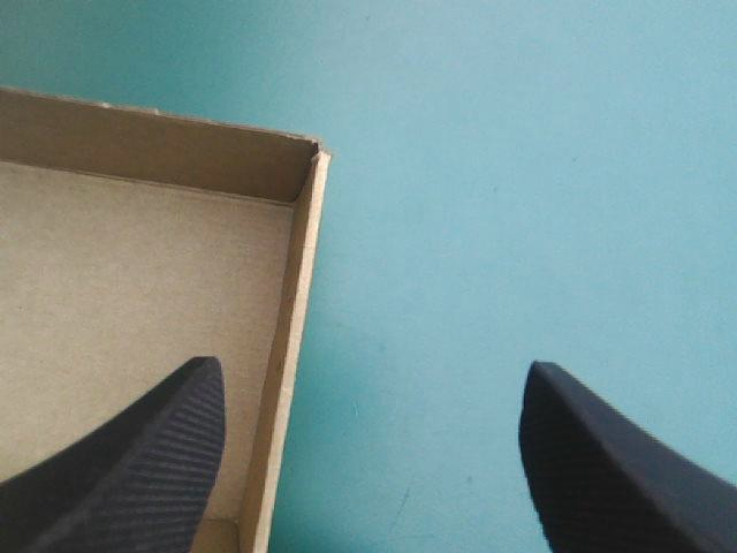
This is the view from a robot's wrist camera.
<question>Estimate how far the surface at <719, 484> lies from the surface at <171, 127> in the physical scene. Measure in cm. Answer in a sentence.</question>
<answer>The 3D distance between the surface at <171, 127> and the surface at <719, 484> comes to 23.0 cm.</answer>
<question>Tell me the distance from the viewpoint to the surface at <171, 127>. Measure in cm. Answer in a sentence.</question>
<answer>The distance between the lens and the surface at <171, 127> is 24.6 cm.</answer>
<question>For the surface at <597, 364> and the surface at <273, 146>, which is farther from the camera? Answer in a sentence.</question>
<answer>Between the surface at <597, 364> and the surface at <273, 146>, the more distant from the lens is the surface at <597, 364>.</answer>
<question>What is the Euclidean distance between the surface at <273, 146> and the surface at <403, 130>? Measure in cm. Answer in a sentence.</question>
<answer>The real-world distance between the surface at <273, 146> and the surface at <403, 130> is approximately 12.0 cm.</answer>
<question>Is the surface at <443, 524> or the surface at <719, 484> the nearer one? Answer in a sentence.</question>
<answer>Between the surface at <719, 484> and the surface at <443, 524>, the nearer to the camera turns out to be the surface at <719, 484>.</answer>
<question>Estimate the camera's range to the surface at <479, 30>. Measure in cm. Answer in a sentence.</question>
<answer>The distance from the camera to the surface at <479, 30> is 36.2 cm.</answer>
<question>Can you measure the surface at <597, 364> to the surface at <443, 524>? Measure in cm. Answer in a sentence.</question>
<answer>The direct distance between the surface at <597, 364> and the surface at <443, 524> works out to 12.8 cm.</answer>
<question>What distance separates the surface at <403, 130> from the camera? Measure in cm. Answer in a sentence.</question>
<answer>The surface at <403, 130> lies at roughly 34.9 cm from the camera.</answer>
